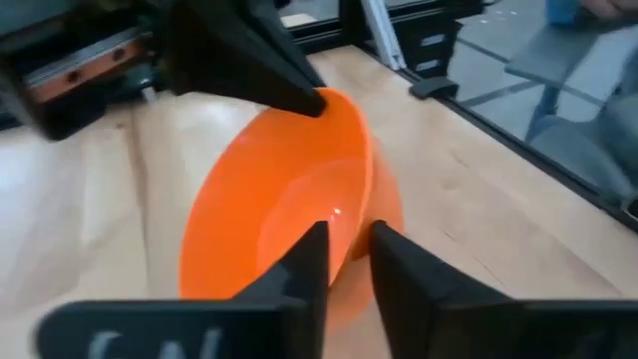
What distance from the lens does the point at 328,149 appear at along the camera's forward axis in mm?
171

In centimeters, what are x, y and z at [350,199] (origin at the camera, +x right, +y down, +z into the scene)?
(1.4, 0.8, 16.0)

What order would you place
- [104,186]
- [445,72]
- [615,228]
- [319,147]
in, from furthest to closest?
1. [445,72]
2. [104,186]
3. [615,228]
4. [319,147]

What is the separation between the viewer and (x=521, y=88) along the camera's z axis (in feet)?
6.86

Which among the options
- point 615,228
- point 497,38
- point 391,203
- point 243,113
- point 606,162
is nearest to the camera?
point 391,203

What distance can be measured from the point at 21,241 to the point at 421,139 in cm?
36.0

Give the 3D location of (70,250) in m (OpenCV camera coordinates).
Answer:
(-0.194, 0.052, 0.247)

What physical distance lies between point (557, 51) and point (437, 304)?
2.341 ft

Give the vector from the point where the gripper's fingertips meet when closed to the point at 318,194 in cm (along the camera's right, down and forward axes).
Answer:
(-1.2, -1.3, 6.5)

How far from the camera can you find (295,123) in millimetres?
173

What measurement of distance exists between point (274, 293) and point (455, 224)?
0.22m

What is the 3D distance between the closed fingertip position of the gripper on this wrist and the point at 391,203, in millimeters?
23

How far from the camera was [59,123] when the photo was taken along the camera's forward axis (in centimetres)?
13.3

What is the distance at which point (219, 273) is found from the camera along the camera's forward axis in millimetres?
170

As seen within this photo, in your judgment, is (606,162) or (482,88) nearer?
(606,162)

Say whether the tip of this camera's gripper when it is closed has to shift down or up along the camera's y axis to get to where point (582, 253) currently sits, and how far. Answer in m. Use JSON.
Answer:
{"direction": "down", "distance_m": 0.031}

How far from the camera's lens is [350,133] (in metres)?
0.15

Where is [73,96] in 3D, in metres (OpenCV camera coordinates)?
(-0.101, -0.035, 0.130)

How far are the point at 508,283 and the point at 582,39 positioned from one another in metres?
0.61

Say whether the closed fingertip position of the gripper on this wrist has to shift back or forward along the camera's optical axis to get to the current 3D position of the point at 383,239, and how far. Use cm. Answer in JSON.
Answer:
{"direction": "back", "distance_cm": 2.2}

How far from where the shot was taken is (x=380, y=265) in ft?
0.29

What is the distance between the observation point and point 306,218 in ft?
0.58

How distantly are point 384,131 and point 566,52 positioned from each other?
47.8cm

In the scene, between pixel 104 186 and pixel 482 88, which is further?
pixel 482 88

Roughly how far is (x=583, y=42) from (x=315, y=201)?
68.3 cm

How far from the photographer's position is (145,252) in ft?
0.80

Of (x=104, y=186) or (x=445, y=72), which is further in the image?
(x=445, y=72)
